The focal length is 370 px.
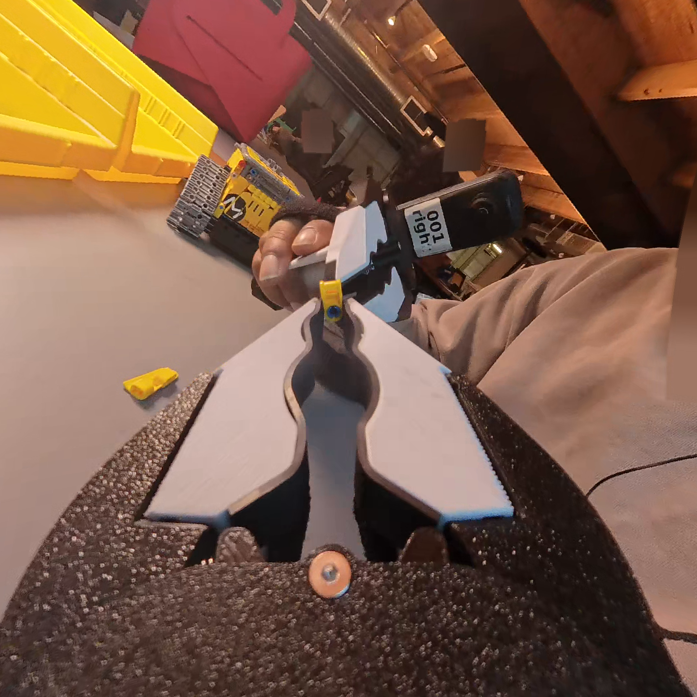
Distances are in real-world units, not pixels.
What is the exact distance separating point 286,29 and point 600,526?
3.571 ft

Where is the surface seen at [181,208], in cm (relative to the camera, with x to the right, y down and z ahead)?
(-18.7, -15.7, 40.3)

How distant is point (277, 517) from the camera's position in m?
0.070

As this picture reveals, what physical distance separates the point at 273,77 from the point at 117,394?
94.1 centimetres

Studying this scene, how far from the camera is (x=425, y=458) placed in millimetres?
75

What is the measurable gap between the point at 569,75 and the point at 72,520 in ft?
15.441

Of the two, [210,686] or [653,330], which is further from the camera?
[653,330]

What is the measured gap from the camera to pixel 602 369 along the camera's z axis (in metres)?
0.283

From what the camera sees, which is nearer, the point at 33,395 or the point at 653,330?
the point at 33,395

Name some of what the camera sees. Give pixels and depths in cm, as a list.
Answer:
- blue pin (333, 312): 14.4 cm
- yellow tracked toy model (235, 202): 43.5 cm
- grey table (21, 330): 18.9 cm

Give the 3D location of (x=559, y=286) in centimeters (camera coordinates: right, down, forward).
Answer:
(20.7, -6.1, 36.6)

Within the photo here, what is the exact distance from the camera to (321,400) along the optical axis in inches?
14.08

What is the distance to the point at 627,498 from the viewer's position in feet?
0.743

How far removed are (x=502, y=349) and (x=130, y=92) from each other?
429 mm

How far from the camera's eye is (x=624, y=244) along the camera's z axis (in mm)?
4441

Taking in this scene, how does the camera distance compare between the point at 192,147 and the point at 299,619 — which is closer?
the point at 299,619

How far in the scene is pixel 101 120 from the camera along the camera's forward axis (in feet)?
1.063

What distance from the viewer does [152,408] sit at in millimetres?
211
